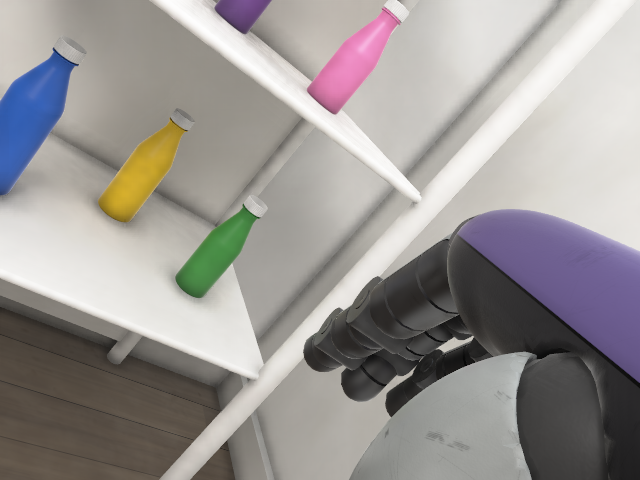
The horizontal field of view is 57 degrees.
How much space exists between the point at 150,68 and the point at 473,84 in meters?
0.691

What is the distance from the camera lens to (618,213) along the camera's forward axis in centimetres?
92.9

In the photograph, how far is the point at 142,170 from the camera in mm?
902

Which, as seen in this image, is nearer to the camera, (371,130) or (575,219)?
(575,219)

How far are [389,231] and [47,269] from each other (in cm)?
43.5

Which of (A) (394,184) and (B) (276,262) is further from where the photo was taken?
(B) (276,262)

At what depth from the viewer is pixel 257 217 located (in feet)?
2.895

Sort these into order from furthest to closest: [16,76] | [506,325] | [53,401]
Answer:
[53,401] > [16,76] > [506,325]

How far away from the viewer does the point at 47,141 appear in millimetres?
987

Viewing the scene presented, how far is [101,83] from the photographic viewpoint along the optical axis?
1.002 meters

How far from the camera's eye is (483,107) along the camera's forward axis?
1.277m

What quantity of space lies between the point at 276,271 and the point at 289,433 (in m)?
0.371

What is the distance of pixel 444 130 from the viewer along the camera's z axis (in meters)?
1.335

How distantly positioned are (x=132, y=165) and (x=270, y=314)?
662 millimetres

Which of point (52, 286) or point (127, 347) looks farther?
point (127, 347)

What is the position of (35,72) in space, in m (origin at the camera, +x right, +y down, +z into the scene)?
(-0.343, -0.202, 0.710)

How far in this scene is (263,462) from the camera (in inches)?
49.05

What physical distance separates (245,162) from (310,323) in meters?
0.444

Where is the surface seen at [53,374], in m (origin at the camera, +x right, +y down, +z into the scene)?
(-0.526, 0.265, 1.162)

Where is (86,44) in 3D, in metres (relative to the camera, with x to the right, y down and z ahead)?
(-0.382, -0.320, 0.963)

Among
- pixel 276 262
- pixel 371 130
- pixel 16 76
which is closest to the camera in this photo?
pixel 16 76

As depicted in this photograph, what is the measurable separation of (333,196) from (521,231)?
46.14 inches

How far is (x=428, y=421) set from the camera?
0.427ft
